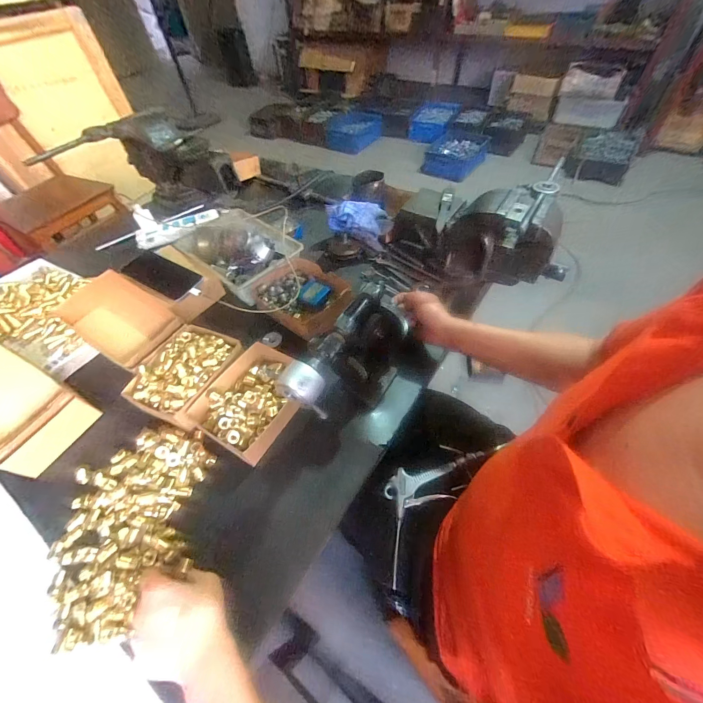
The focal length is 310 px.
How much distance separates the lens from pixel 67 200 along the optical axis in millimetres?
1500

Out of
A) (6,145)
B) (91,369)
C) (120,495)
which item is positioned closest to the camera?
(120,495)

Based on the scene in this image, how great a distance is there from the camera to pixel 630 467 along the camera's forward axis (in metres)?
0.181

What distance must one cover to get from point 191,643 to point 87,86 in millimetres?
2333

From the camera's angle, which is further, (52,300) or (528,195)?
(52,300)

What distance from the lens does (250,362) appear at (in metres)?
0.511

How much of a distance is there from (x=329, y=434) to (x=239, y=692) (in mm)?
269

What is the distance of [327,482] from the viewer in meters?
0.458

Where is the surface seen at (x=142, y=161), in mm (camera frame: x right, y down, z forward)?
(-575, -523, 863)

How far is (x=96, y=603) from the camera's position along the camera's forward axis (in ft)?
1.183

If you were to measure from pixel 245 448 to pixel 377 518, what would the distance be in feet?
0.832

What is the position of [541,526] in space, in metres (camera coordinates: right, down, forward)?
(0.130, 0.119, 0.215)

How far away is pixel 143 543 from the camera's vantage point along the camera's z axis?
0.397 meters

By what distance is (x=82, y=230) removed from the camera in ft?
4.769

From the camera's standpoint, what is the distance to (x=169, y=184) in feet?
2.896

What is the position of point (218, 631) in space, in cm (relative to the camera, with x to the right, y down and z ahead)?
(-12.5, 26.3, 29.5)

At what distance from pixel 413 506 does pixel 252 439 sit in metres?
0.286

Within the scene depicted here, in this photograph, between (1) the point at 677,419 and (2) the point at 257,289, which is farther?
(2) the point at 257,289

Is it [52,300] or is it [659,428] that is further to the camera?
[52,300]

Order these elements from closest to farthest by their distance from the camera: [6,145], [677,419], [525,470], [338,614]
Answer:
[677,419] < [525,470] < [338,614] < [6,145]

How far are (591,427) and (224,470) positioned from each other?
435 mm

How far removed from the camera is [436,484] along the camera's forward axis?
533 mm

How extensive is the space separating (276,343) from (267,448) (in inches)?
8.10
